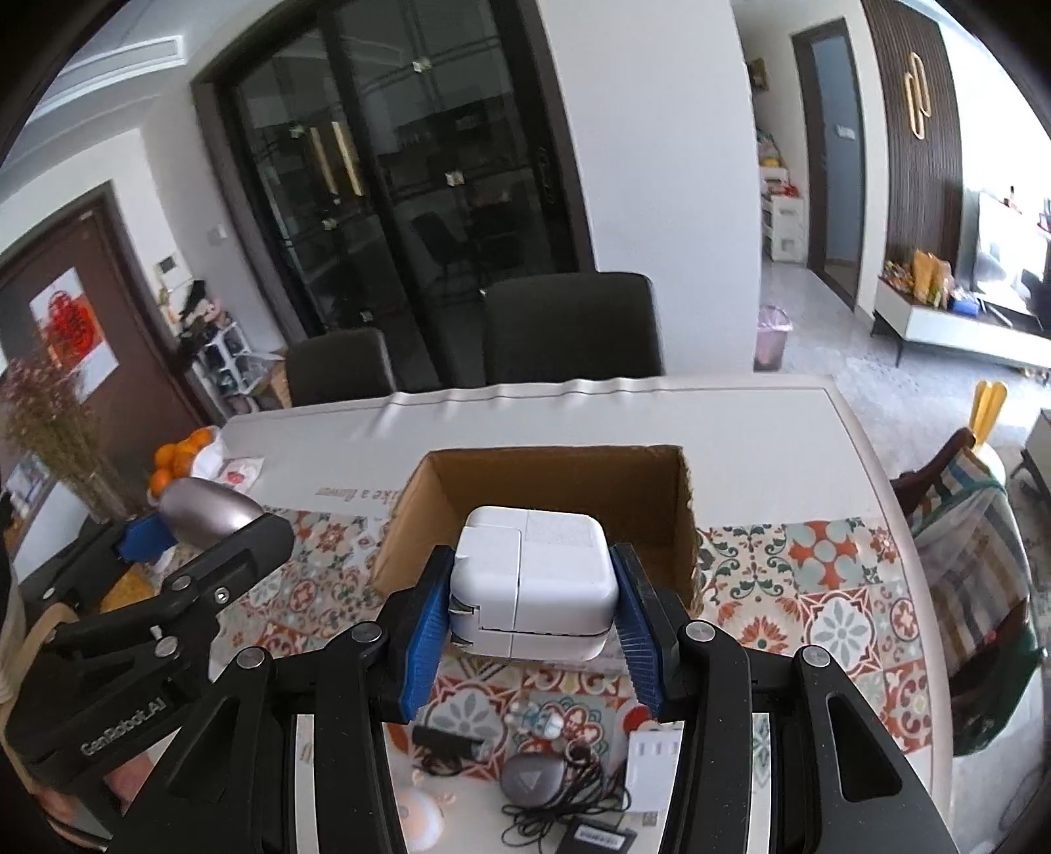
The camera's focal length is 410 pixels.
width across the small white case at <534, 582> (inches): 1.6
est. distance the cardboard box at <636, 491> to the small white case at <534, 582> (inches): 10.3
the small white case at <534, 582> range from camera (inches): 3.7
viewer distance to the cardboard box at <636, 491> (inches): 13.4
